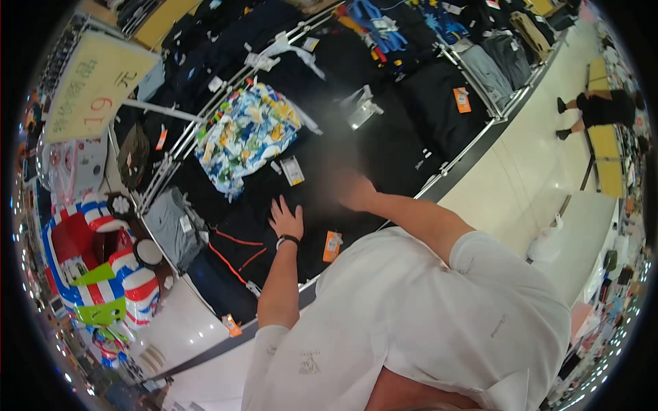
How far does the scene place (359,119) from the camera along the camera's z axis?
0.55 metres

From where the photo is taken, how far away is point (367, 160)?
2.264 feet

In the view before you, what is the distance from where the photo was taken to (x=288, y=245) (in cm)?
56.2

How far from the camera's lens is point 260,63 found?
54.5 cm

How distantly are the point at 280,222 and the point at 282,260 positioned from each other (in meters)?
0.17

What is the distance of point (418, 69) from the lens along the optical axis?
62.4 cm

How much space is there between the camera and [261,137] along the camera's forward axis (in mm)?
613

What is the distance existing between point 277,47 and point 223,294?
3.217 ft

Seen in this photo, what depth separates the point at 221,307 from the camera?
0.73m

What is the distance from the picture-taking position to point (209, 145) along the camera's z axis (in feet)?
1.95

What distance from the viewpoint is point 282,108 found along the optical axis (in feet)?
2.02

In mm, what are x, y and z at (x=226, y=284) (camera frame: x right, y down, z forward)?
(-468, 357, 760)

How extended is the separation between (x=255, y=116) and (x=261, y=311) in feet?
1.72

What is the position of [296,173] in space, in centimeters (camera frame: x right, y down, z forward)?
(-12.4, -8.2, 63.5)

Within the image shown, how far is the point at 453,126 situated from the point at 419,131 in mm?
149

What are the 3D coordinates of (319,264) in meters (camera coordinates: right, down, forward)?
(-0.056, 0.207, 0.659)
